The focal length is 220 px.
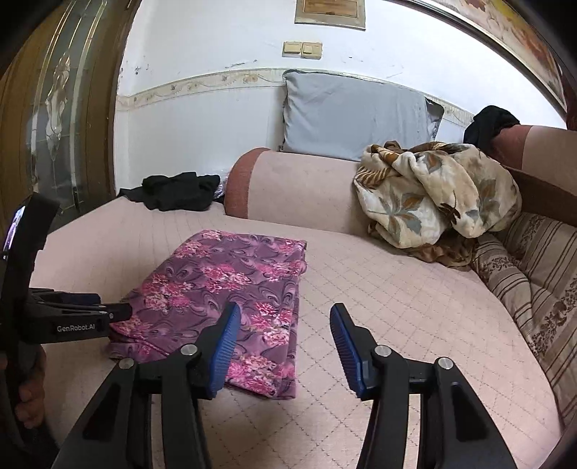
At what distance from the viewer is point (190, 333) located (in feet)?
0.60

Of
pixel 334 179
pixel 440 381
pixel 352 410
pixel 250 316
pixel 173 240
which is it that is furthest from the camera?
pixel 334 179

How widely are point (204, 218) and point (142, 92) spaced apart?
923 mm

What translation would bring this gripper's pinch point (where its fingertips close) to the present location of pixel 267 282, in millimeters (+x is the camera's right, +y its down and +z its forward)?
(-25, 10, 144)

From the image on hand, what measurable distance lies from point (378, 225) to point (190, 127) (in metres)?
0.90

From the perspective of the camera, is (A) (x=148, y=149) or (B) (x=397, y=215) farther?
(A) (x=148, y=149)

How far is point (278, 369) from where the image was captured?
0.560ft

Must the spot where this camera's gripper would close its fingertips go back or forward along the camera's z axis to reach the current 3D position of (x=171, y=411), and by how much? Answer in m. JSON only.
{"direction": "back", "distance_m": 0.083}

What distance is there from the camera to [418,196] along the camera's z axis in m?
0.50

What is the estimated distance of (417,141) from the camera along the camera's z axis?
0.70m

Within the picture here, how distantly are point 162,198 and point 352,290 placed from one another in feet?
2.00

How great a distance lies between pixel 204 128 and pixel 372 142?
71.8 centimetres

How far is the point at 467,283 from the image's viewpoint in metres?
0.36

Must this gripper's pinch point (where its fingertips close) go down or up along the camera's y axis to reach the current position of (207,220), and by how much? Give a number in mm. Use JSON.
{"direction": "up", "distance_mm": 103}

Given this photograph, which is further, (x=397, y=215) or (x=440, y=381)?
(x=397, y=215)

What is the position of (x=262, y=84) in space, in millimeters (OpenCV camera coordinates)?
(-99, -686, 761)

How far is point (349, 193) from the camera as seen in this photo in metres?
0.65

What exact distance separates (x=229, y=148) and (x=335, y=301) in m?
0.83

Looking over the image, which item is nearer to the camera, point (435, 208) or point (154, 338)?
point (154, 338)

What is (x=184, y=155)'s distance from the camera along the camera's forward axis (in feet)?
2.98

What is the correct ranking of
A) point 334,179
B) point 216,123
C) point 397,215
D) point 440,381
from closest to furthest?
point 440,381, point 397,215, point 334,179, point 216,123

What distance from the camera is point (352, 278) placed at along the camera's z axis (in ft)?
1.20

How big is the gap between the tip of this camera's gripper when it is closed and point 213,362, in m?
0.06

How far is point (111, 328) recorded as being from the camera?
0.541ft

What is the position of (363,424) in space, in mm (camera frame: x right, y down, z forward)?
(70, 162, 142)

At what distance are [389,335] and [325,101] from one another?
2.584 ft

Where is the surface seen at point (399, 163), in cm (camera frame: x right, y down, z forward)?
(31.0, -22.2, 51.9)
